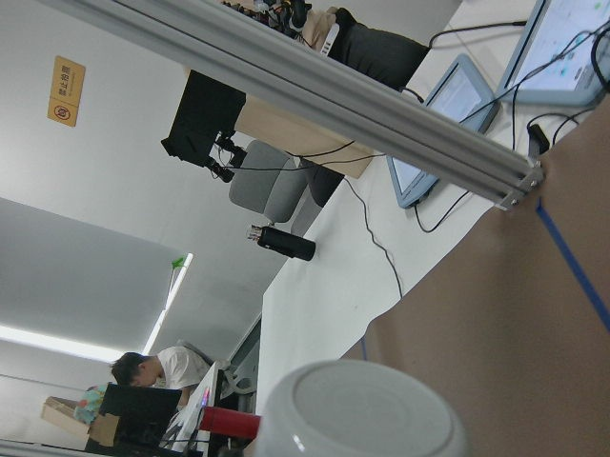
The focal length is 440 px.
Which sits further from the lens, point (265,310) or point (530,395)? Point (265,310), it's more distant.
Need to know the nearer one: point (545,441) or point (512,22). The closer one is point (545,441).
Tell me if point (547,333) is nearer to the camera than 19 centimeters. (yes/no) no
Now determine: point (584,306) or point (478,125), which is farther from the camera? My answer is point (478,125).
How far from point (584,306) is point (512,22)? My estimate is 62.9 centimeters.
